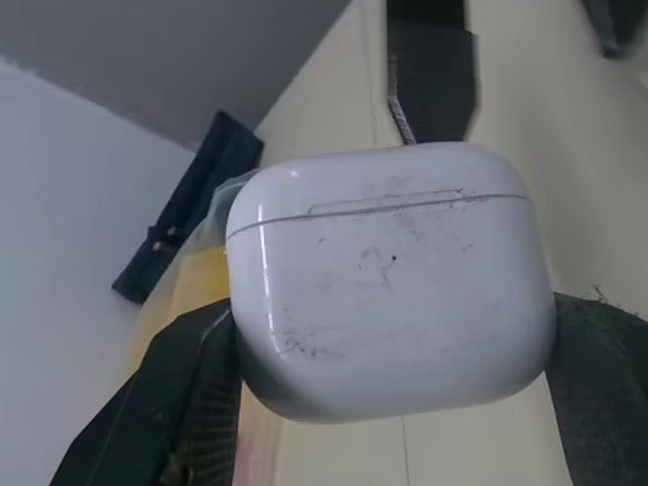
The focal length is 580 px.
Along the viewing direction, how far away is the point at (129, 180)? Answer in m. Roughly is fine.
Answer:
0.83 metres
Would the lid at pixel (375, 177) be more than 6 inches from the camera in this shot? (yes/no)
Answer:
no
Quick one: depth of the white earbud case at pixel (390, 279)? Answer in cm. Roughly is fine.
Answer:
9 centimetres
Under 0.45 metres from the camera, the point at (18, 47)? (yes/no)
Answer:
no
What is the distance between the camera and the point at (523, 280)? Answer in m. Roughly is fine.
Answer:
0.09 metres
